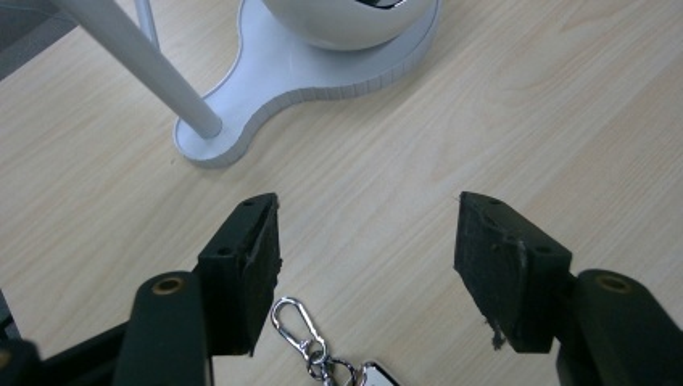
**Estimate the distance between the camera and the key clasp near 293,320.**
22.1 centimetres

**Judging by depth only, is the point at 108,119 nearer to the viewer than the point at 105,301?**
No

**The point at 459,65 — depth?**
26.9 centimetres

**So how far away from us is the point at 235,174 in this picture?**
26.4 centimetres

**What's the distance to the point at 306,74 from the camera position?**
26.4 centimetres

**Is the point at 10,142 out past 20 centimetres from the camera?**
Yes

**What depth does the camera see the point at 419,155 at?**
24.8 centimetres

